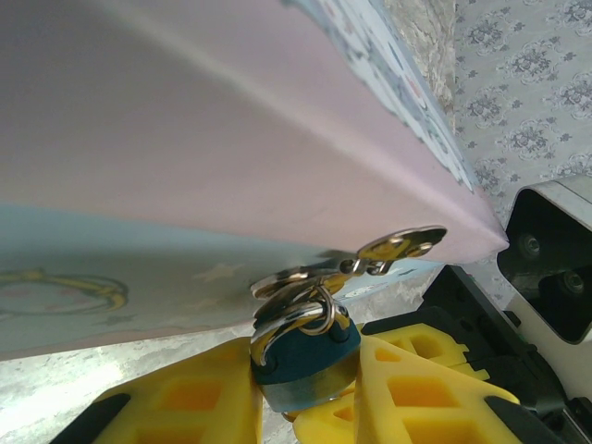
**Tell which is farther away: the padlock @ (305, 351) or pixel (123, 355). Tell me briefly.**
Seen from the camera, of the padlock @ (305, 351) and pixel (123, 355) the further one is pixel (123, 355).

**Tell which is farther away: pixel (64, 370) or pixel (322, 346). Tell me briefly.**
Seen from the camera, of pixel (64, 370) and pixel (322, 346) the further one is pixel (64, 370).

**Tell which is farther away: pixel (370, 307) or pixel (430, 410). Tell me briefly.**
Seen from the camera, of pixel (370, 307) and pixel (430, 410) the further one is pixel (370, 307).

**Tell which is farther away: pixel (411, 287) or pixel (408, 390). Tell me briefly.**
Seen from the camera, of pixel (411, 287) and pixel (408, 390) the further one is pixel (411, 287).

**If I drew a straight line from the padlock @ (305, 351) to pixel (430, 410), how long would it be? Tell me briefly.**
Taking depth into account, the padlock @ (305, 351) and pixel (430, 410) are 2.8 cm apart.

